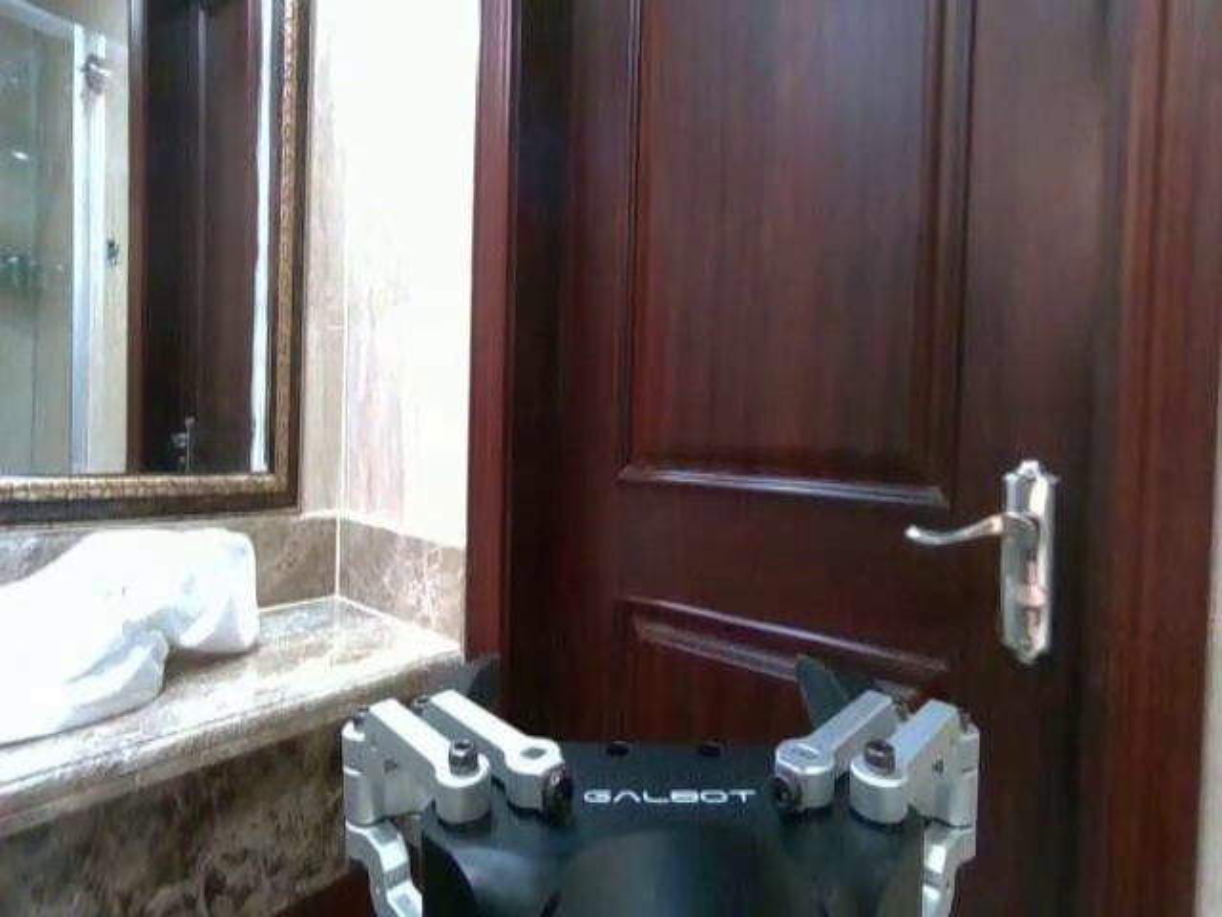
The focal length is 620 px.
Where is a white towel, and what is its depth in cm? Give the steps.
Pixel: (90, 625)
Edges: (95, 536), (143, 703)
Span in pixels = sqrt((143 - 95)**2 + (703 - 536)**2) = 174 px
Physical span ~ 20.0 cm
Depth = focal length * physical span / span in pixels = 620 * 20.0 / 174 = 71.3 cm
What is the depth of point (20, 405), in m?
2.044
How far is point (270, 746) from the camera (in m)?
0.729
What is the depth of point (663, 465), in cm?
87.0
